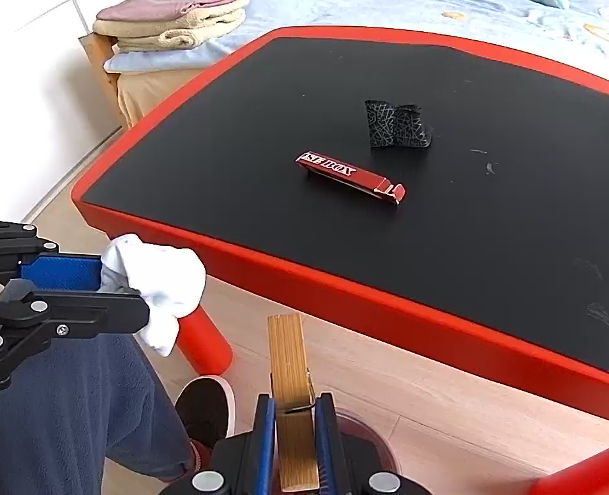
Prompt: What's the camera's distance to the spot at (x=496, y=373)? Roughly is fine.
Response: 0.22 m

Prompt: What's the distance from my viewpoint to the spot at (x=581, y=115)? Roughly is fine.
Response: 0.36 m

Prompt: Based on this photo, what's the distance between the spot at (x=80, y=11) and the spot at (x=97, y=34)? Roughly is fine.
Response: 0.53 m

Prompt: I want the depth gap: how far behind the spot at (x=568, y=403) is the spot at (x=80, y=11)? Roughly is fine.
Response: 0.98 m

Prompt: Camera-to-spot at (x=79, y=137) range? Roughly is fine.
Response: 1.41 m

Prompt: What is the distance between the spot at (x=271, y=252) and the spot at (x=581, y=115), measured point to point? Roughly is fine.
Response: 0.40 m

